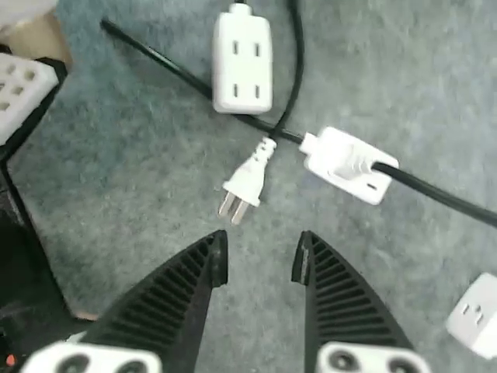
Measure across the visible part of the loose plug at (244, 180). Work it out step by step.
Actual size ≈ 4.8 cm
Edges: (232, 223), (253, 151)
Size in the image = √((253 - 232)² + (223 - 151)²) = 75 px
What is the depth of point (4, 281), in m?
0.20
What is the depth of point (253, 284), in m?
0.23
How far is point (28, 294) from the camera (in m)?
0.21
